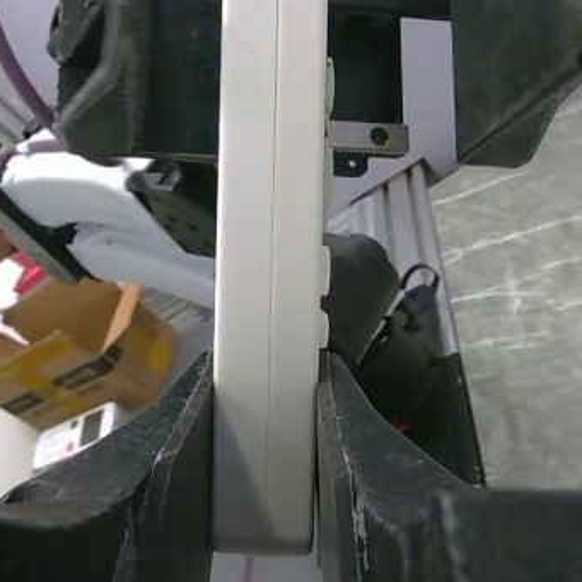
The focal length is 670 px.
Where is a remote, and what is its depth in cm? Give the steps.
Location: (270, 217)
Endpoints: (219, 213), (322, 216)
Span in pixels = sqrt((322 - 219)^2 + (216 - 213)^2) = 103 px
Actual span: about 1.9 cm
Depth = focal length * actual span / span in pixels = 670 * 1.9 / 103 = 12.4 cm
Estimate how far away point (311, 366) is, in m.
0.121
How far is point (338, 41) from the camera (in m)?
0.213
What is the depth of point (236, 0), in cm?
12.3
